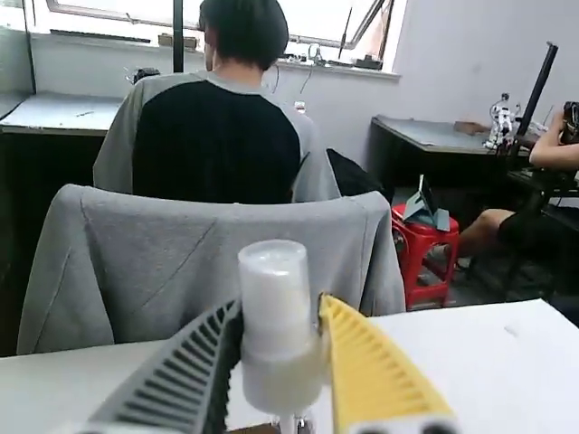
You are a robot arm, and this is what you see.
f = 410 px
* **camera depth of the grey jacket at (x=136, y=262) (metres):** 0.49
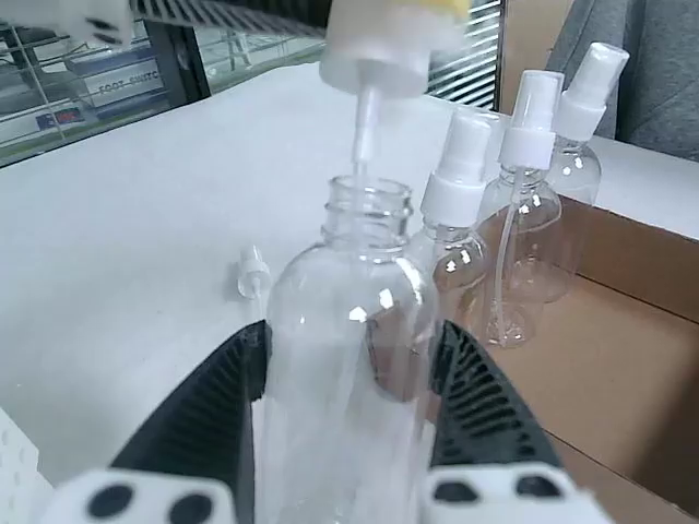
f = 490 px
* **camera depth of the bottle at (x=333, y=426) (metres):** 0.12
